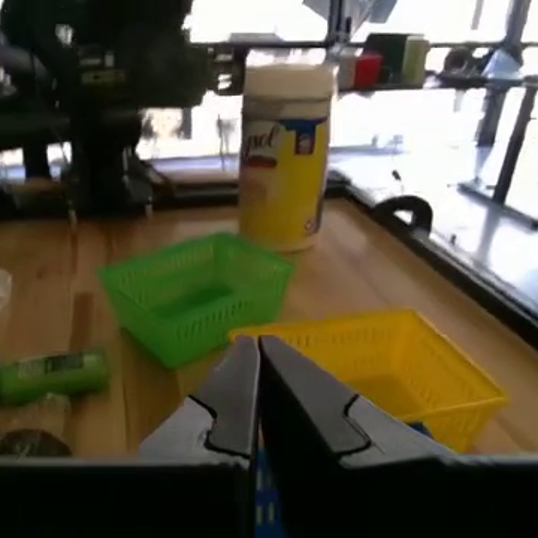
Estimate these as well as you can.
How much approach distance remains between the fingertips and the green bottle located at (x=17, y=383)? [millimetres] I'd say 207 millimetres.
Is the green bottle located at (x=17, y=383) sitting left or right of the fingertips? Left, I think.
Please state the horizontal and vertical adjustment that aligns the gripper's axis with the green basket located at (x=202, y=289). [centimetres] You'd move 2.7 centimetres left and 14.3 centimetres down.
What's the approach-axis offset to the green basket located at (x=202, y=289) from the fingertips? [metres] Around 0.376 metres forward.
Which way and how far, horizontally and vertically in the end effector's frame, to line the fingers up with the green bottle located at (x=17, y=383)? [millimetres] The gripper should go 158 millimetres left and 147 millimetres down.
